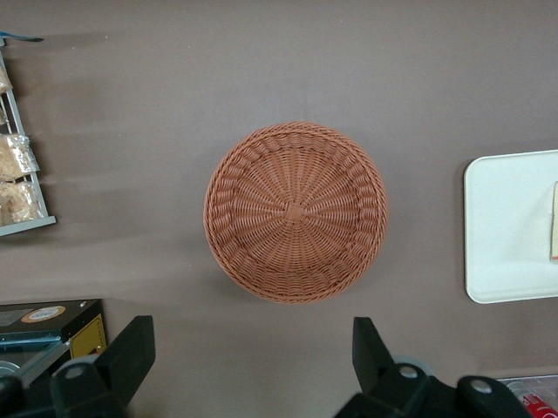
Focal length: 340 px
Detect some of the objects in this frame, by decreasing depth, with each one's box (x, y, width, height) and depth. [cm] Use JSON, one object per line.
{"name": "white plastic tray", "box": [465, 150, 93, 153], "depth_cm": 58.9}
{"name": "brown wicker basket", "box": [204, 122, 183, 181], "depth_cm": 57.7}
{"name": "clear plastic food package", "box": [0, 181, 44, 45], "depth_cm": 54.8}
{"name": "clear plastic food package", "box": [0, 134, 38, 47], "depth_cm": 53.8}
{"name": "black box", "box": [0, 300, 106, 86], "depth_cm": 50.0}

